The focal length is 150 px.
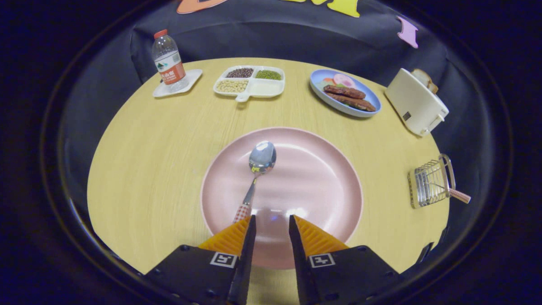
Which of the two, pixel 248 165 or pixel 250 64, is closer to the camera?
pixel 248 165

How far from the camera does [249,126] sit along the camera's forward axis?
25.0 cm

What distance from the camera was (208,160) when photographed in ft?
0.69

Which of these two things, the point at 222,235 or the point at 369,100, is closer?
the point at 222,235

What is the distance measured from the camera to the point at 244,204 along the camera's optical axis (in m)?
0.17

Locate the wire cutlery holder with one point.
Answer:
(430, 183)

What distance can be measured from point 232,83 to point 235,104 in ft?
0.23

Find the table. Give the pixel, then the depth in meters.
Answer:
[153, 161], 0.198 meters

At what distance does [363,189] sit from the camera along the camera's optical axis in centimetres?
20.0

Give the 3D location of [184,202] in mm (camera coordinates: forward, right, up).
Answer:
(171, -126, -82)

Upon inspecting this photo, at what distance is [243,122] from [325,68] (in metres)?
0.42

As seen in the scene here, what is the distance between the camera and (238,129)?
245mm

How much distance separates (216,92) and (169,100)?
0.462 ft

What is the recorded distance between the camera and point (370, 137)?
26.3 cm

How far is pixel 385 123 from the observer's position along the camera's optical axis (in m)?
0.30

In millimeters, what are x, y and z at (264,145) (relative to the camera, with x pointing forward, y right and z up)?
(212, -9, 11)

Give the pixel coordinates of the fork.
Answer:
(459,196)

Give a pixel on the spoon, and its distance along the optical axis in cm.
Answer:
(256, 175), 19.7 cm

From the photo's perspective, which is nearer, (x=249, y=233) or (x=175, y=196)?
(x=249, y=233)

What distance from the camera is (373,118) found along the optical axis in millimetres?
299

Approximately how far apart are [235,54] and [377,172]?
27.11 inches
